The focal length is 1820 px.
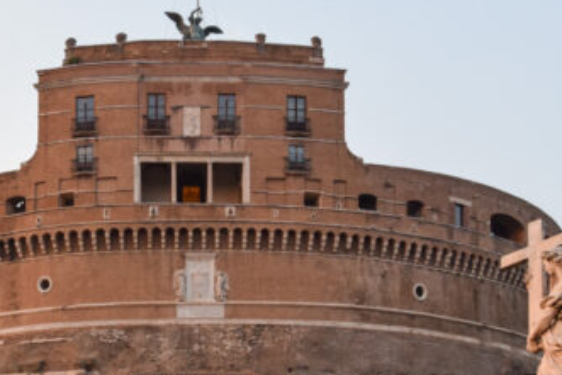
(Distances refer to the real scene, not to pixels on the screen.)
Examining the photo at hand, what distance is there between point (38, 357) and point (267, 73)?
43.8ft

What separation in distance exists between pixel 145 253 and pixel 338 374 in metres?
8.16

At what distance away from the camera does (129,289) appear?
213 ft

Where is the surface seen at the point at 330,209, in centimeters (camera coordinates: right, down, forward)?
(179, 80, 6628)

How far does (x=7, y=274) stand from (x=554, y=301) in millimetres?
55343

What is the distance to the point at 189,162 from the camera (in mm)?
66234

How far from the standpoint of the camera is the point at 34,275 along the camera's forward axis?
66127mm

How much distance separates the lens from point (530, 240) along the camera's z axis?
46.6ft

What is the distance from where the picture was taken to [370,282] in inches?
2617

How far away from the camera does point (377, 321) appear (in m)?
66.3

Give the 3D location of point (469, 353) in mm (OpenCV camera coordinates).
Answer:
(7071, 6251, 68576)

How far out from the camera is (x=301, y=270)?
215 ft

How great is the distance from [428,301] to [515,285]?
6040 millimetres

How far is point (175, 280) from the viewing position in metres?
64.8

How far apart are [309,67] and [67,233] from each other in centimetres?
1096

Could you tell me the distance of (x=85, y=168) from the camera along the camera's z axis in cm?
6593

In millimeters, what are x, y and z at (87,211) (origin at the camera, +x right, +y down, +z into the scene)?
(-6997, 859, 65423)

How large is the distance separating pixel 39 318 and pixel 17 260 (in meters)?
2.46
